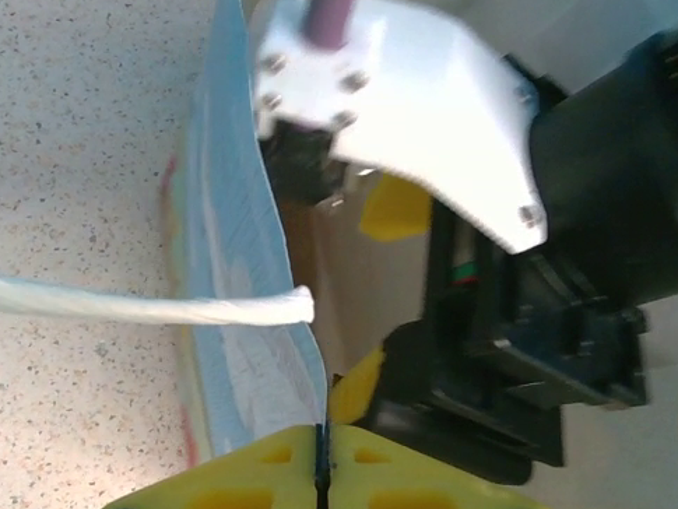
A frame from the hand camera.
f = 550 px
depth at point (354, 494) (m):
0.066
spatial distance point (341, 92) to point (259, 119) (m):
0.018
point (488, 253) depth value (m):
0.128
measured depth of point (262, 31) (m):
0.113
point (619, 98) to point (262, 31) straight line (m):
0.078
more remote of point (341, 92) and point (494, 424):
point (494, 424)
